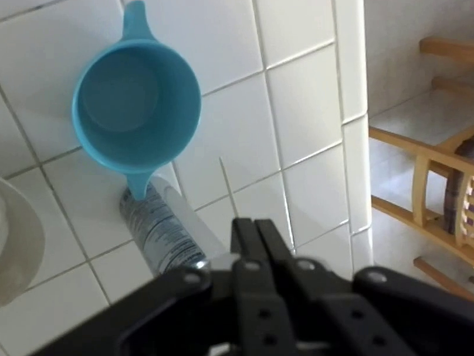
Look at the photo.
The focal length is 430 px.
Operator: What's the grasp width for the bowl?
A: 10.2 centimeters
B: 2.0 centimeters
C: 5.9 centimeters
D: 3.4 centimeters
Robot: A
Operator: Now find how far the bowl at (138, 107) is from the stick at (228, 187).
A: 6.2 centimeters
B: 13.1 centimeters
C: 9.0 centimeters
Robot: B
